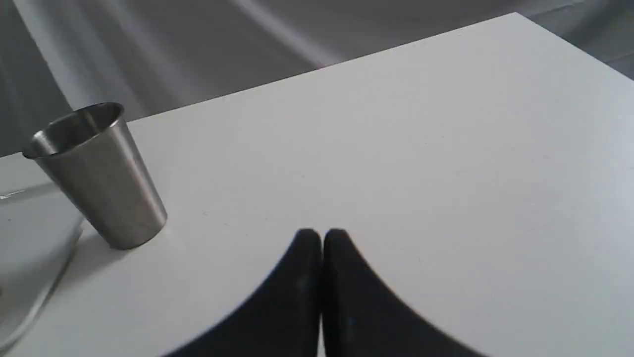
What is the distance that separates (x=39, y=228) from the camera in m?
0.527

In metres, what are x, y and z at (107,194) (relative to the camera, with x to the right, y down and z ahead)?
(-0.196, 0.038, 0.415)

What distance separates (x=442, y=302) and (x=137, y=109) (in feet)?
4.410

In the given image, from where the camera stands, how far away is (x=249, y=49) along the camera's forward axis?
131.1cm

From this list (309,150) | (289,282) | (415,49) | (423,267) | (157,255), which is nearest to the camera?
(289,282)

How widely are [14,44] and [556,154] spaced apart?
142.8 centimetres

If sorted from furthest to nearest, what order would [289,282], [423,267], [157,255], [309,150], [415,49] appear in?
[415,49], [309,150], [157,255], [423,267], [289,282]

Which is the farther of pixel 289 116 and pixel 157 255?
pixel 289 116

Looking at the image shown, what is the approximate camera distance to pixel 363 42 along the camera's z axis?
1.237m

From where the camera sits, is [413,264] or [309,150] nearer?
[413,264]

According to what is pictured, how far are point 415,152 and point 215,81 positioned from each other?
1038 millimetres

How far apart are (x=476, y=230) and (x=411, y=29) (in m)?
0.937

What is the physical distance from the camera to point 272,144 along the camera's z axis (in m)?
0.563

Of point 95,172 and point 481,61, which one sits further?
point 481,61

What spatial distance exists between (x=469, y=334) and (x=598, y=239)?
0.123m

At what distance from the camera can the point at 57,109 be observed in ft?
4.542

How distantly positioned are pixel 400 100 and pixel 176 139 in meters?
0.320

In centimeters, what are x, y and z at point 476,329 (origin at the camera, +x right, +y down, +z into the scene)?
(10.1, 11.4, 29.4)

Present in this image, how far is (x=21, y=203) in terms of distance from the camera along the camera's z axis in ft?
1.935

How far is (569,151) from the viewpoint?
0.415 metres

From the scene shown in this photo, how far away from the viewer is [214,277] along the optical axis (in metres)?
0.392

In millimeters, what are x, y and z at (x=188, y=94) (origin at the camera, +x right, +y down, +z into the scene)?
(-422, -184, 1431)

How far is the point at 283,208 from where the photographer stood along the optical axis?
449mm
